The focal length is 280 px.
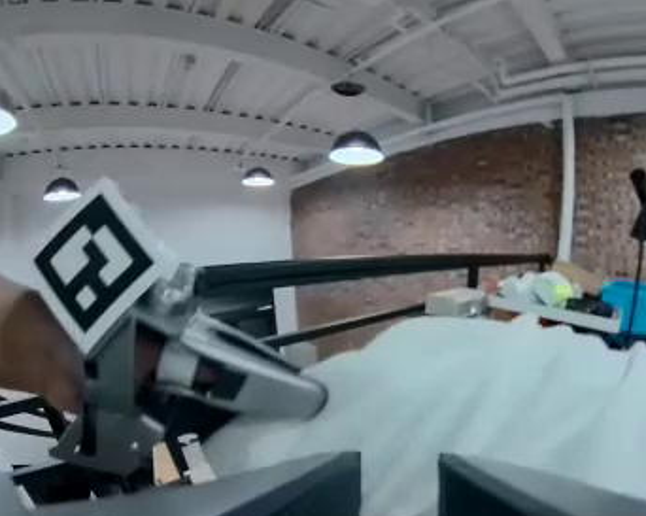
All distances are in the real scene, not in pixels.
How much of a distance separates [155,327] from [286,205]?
6.903 m

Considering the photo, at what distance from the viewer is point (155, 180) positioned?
533.2 centimetres

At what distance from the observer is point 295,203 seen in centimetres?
682.3

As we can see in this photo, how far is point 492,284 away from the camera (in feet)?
3.400

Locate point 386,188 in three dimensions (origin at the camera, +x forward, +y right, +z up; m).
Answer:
(4.302, 0.928, 1.084)

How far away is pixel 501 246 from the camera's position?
8.992 feet

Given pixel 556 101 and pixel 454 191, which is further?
pixel 454 191

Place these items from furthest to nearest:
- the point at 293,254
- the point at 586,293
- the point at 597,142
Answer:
the point at 293,254, the point at 597,142, the point at 586,293

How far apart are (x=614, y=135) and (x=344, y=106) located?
333.5 cm

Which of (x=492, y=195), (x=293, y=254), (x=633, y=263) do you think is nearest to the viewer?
(x=633, y=263)

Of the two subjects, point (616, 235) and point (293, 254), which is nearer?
point (616, 235)

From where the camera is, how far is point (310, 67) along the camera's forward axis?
2.651m

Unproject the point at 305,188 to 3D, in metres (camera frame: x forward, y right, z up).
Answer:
(6.426, -0.409, 1.529)

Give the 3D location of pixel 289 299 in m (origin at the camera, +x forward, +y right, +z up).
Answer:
(6.991, -0.817, -0.989)

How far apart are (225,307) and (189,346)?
6624 millimetres

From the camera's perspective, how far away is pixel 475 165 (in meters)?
3.029

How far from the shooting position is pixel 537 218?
2396 mm

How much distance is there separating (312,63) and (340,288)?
3.701 metres

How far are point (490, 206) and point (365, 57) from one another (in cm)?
208.0

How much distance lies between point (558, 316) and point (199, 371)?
2.650ft

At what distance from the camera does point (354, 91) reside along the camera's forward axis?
2.490m

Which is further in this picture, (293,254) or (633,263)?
(293,254)

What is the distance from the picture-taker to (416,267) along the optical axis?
1.137 metres
